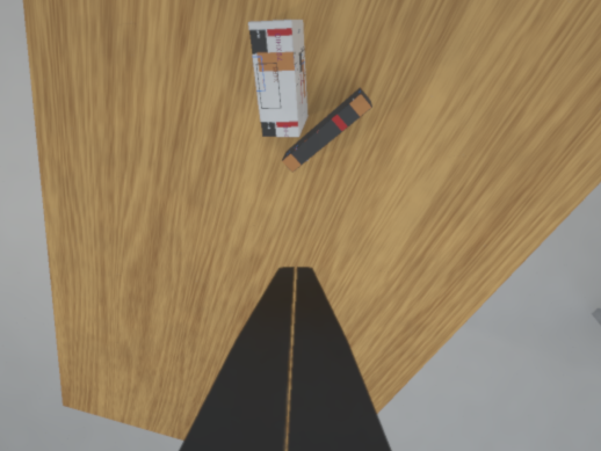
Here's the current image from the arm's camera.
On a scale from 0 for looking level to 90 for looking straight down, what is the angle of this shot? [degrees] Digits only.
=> 55
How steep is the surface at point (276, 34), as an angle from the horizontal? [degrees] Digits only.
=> 0
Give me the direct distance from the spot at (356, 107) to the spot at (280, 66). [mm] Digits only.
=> 88
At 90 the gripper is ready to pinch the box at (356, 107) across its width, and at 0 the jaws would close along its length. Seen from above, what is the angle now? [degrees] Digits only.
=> 42
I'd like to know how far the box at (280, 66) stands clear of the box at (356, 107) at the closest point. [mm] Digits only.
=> 13
